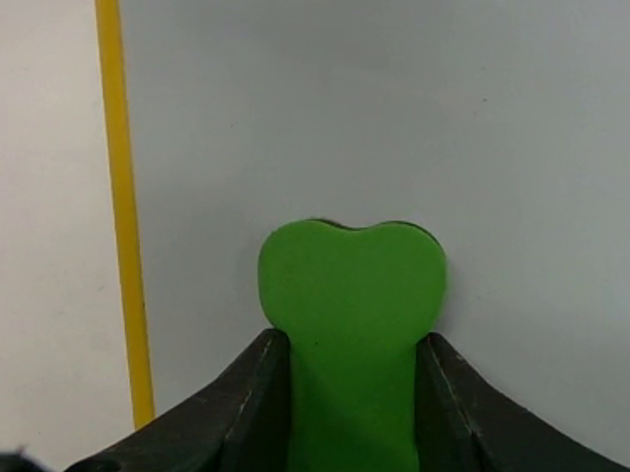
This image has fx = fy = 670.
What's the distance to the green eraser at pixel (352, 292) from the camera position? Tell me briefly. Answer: From the lens, the green eraser at pixel (352, 292) is about 139 mm away.
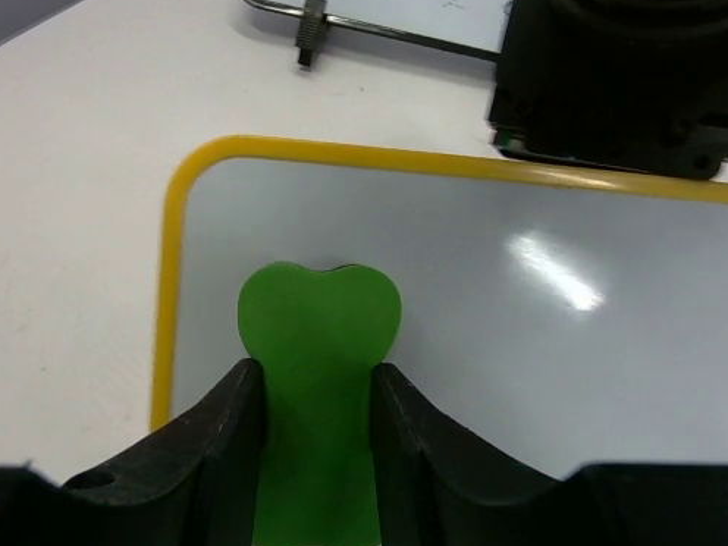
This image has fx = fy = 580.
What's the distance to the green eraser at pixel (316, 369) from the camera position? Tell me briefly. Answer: From the lens, the green eraser at pixel (316, 369) is about 137 mm away.
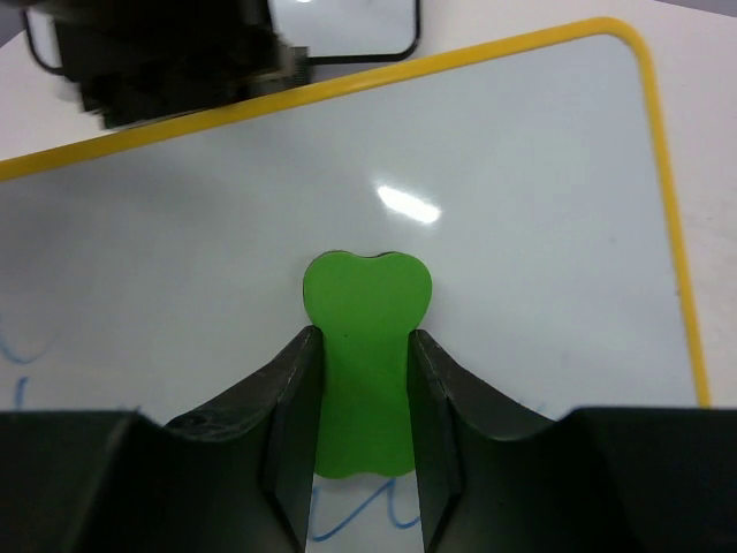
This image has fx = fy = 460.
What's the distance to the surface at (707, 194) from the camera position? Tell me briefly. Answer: From the lens, the surface at (707, 194) is about 309 mm away.
